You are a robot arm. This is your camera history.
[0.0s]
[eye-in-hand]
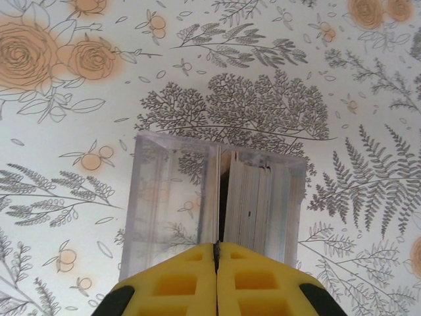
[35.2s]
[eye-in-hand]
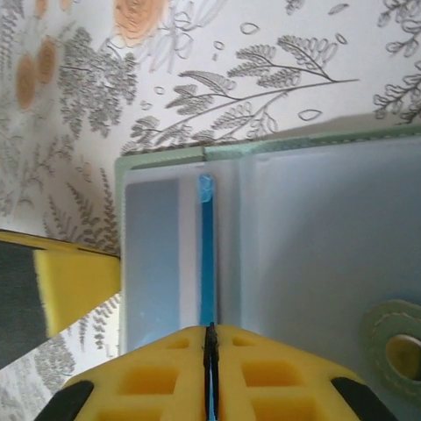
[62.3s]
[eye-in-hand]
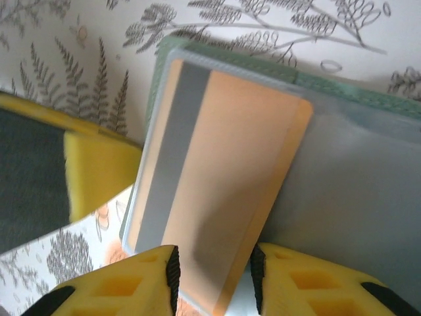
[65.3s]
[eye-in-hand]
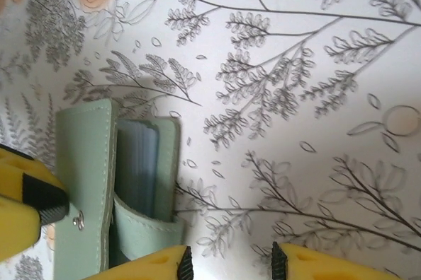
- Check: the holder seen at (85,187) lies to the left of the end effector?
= Yes
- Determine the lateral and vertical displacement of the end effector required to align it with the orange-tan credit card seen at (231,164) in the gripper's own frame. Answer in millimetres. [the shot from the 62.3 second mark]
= right 5, then up 33
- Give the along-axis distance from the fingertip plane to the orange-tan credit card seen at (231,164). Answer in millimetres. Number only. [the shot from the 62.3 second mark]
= 8
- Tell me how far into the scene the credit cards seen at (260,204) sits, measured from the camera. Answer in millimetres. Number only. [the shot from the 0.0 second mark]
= 130
